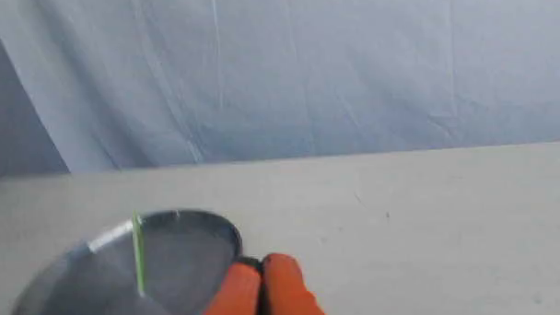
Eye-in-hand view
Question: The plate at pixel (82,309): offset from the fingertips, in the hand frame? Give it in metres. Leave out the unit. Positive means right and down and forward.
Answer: [-0.193, +0.244, +0.314]

